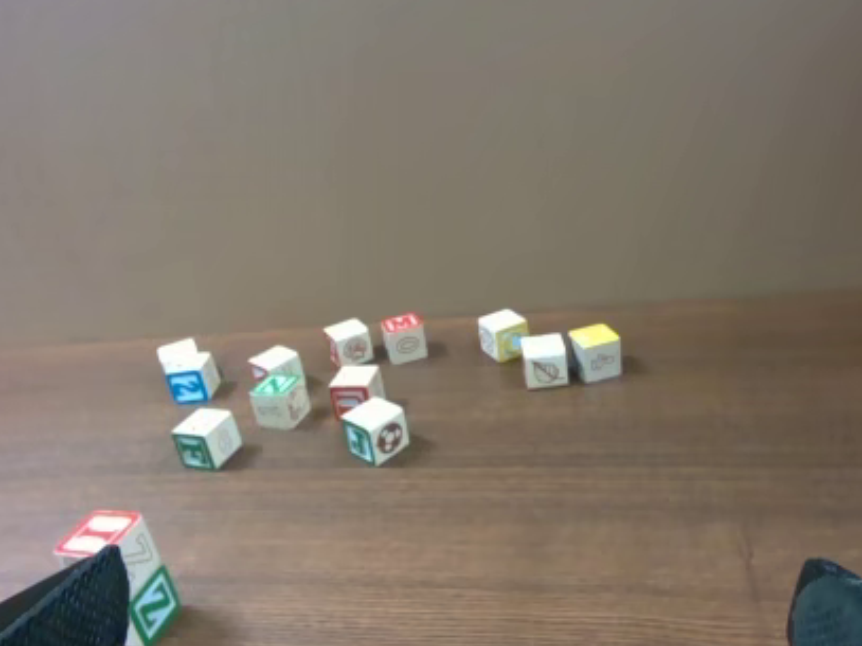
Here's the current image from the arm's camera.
Would a 87 cm advance of the TCP along its approach vector fall short of the red-faced cube located at (354, 384)? Yes or no?
Answer: No
How far to the left or right of where the gripper is pointing is the pale wooden cube located at (373, 422), in cm?
Answer: 5.7 cm left
What's the sideways correction so the jaws line up with the red-faced cube located at (354, 384), in cm?
Answer: 7.7 cm left
